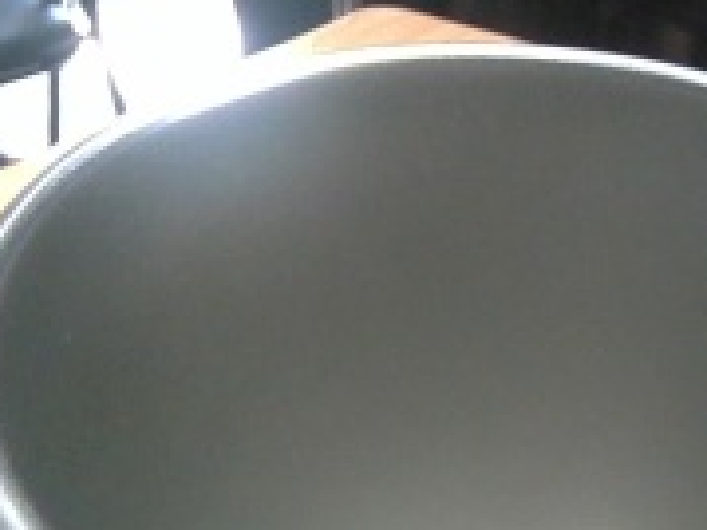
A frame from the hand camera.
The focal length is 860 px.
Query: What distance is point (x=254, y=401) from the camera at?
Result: Roughly 9.7 centimetres
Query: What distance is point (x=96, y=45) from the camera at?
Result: Roughly 113.1 centimetres
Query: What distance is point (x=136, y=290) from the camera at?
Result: Roughly 8.3 centimetres
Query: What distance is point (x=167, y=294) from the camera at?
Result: Roughly 9.0 centimetres
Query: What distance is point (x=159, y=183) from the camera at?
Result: Roughly 8.6 centimetres
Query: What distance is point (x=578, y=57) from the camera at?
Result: Roughly 9.9 centimetres
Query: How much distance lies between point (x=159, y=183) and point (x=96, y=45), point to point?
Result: Roughly 112.0 centimetres
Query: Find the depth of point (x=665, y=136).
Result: Roughly 9.7 centimetres
